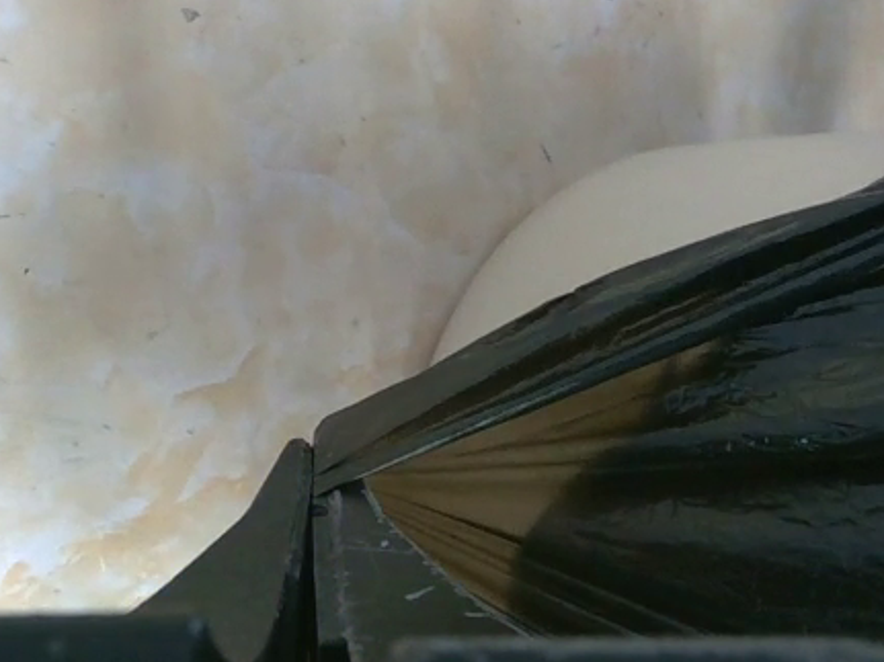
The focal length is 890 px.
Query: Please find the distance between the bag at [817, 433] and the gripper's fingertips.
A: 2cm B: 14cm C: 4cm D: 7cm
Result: D: 7cm
